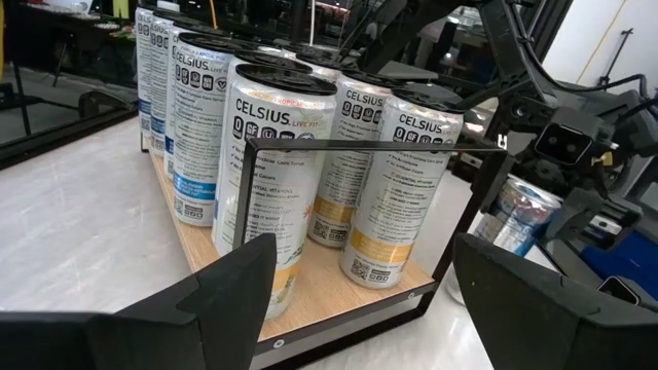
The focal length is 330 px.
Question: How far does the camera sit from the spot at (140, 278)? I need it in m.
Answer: 0.293 metres

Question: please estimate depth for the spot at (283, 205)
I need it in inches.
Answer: 7.0 inches

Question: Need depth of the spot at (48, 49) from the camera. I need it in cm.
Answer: 252.4 centimetres

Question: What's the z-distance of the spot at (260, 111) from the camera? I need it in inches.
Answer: 6.1 inches

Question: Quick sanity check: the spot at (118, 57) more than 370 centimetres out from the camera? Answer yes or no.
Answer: No

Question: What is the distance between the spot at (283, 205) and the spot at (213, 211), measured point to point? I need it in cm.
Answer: 14.0 centimetres

